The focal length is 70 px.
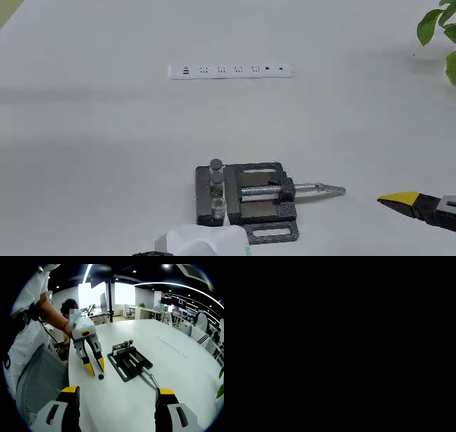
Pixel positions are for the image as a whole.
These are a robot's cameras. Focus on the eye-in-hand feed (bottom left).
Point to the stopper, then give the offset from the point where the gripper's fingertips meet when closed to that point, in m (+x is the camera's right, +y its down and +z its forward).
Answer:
(100, 376), offset (-0.052, 0.022, 0.110)

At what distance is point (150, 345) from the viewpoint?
39.3cm

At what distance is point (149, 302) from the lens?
4.266 m

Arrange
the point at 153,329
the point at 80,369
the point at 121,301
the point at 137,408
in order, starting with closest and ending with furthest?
the point at 137,408, the point at 80,369, the point at 153,329, the point at 121,301

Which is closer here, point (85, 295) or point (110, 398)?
point (110, 398)

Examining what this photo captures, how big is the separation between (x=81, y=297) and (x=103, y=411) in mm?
4901

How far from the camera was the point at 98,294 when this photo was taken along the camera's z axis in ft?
10.946

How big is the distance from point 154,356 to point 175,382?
0.524 ft

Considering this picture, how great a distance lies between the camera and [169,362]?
10.88 inches

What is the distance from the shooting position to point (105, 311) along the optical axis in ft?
2.536

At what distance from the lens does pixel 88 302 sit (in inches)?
135.93

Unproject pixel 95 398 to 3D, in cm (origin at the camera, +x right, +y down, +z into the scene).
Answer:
(-5.8, 13.5, 18.1)

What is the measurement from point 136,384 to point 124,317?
4513 millimetres

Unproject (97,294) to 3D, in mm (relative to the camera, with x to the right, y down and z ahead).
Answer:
(-1074, -3371, 3299)

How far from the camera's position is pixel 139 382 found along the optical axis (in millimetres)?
219

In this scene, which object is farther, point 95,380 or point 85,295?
point 85,295

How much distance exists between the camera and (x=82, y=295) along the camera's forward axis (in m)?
3.108
